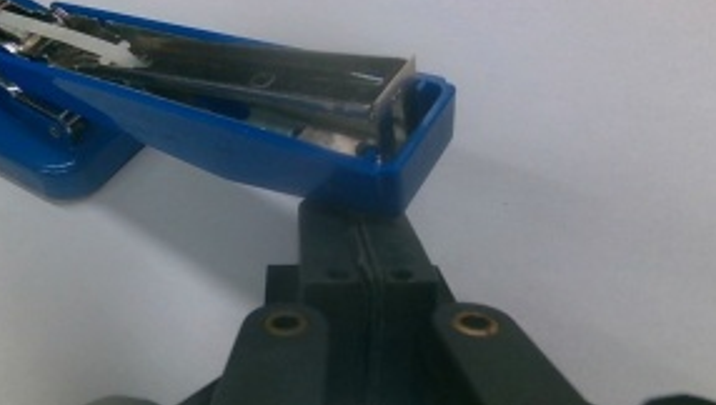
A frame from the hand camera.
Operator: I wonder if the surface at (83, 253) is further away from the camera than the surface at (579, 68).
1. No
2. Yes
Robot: 1
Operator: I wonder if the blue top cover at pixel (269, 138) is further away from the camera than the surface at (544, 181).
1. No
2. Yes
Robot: 1
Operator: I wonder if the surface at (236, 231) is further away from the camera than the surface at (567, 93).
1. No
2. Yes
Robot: 1
